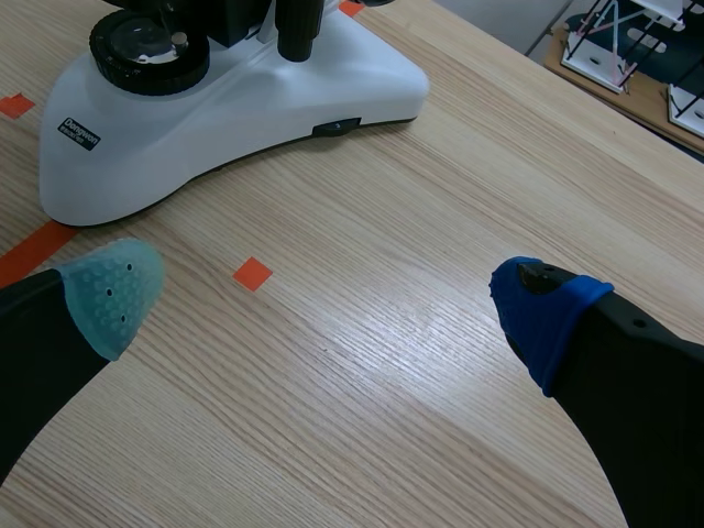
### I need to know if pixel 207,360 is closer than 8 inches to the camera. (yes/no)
no

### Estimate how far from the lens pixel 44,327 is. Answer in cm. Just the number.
8.0

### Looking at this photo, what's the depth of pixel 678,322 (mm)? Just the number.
353

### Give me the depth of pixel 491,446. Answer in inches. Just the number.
10.8

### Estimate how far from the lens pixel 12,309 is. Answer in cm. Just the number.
7.3

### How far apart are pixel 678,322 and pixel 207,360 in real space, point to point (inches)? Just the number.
14.5

